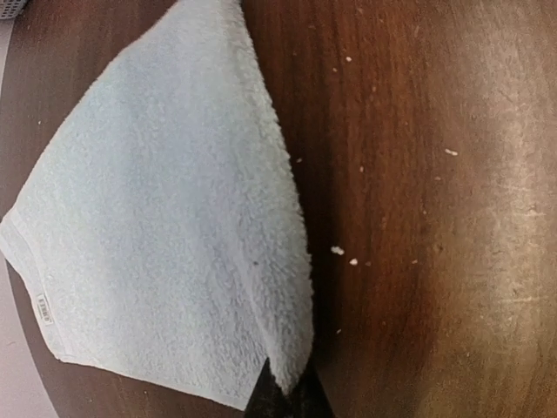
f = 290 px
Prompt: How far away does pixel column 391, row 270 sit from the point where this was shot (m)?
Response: It's 0.095 m away.

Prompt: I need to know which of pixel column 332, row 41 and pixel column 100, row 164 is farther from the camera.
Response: That would be pixel column 100, row 164.

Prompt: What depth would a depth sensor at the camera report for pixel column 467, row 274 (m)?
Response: Pixel column 467, row 274 sits about 0.084 m away.

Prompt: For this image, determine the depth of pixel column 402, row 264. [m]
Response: Its depth is about 0.093 m.

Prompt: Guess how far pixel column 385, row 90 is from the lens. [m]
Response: Somewhere near 0.088 m.

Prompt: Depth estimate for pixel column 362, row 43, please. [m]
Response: Maybe 0.089 m.

